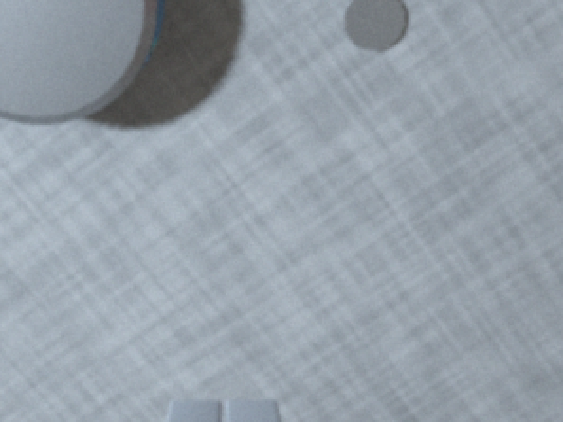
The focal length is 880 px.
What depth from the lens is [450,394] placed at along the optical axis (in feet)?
1.261

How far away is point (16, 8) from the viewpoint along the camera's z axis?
0.964 feet

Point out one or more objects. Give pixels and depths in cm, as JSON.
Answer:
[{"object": "coin", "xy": [374, 19], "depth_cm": 33.1}]

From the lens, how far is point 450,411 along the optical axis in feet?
1.270

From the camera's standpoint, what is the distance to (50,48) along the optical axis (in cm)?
29.8

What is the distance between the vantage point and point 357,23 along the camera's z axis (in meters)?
0.331

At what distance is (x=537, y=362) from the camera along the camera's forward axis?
380mm
